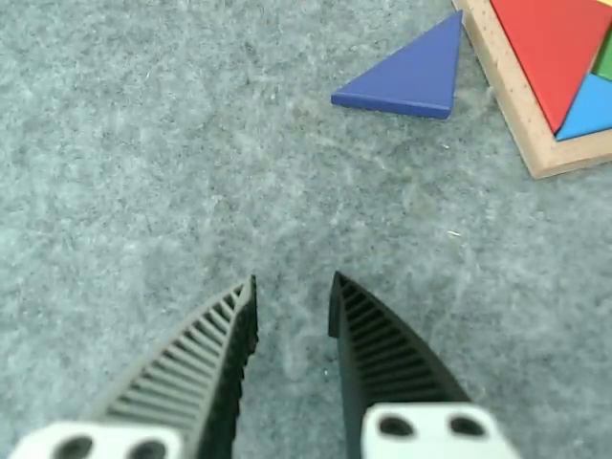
**Question:** What's the z-distance of the surface at (601, 405) from the camera?
**Answer:** About 5.6 in.

**Question:** Would you say the surface at (240, 82) or the surface at (540, 328) is farther from the camera?
**Answer:** The surface at (240, 82).

**Question:** For this image, determine the depth of the surface at (94, 201).
**Answer:** About 6.7 in.

**Question:** What distance separates the surface at (601, 405) from the surface at (94, 201)?
**Answer:** About 7.7 in.

**Question:** What distance separates the surface at (356, 342) from the camera?
**Answer:** About 4.0 in.

**Question:** How far does the surface at (433, 309) lie from the point of view of this shot?
**Answer:** About 6.0 in.

**Question:** Is the camera more than 10 in away from the surface at (120, 21)? Reply YES or NO.
**Answer:** NO.

